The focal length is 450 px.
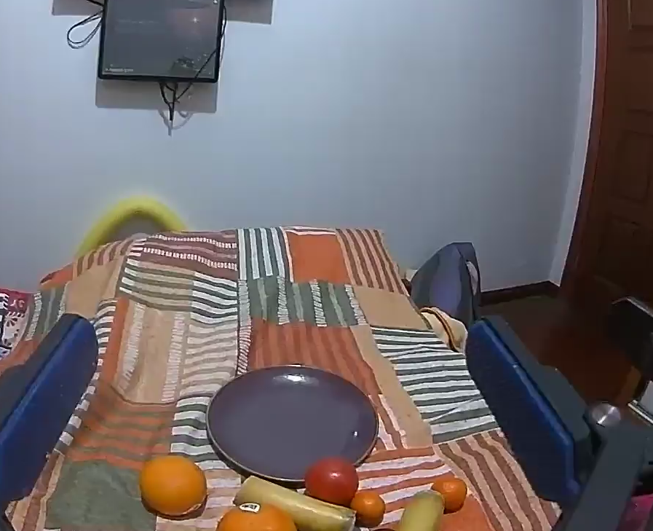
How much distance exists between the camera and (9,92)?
44.53 inches

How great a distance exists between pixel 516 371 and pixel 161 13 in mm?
1437

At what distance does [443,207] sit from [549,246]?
856 millimetres

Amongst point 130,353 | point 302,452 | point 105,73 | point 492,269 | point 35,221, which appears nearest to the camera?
point 302,452

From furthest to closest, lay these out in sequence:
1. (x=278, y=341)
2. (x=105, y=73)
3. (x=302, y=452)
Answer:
(x=105, y=73)
(x=278, y=341)
(x=302, y=452)

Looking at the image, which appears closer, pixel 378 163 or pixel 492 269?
pixel 378 163

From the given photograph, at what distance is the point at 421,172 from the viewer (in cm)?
180.8

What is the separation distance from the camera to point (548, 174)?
2106 millimetres

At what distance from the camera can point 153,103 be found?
1.336 m

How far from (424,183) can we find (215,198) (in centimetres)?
86.4

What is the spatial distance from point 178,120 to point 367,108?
0.707 meters

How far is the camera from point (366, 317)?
0.773m

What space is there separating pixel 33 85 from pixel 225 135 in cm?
70.4

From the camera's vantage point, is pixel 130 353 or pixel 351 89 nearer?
pixel 130 353

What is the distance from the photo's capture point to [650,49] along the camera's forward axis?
154.7 centimetres

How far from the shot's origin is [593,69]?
1.898 meters

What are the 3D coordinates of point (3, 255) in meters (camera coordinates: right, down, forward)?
(-1.164, 0.010, 1.321)

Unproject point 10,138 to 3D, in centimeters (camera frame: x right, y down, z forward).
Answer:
(-106.4, -39.3, 118.9)

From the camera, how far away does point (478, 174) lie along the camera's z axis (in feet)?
6.304

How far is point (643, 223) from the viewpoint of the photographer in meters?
1.759

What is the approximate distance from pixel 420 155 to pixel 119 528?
170.4cm

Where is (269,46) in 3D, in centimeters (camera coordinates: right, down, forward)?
(-18.8, -74.7, 139.9)

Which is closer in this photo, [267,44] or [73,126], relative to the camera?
[73,126]
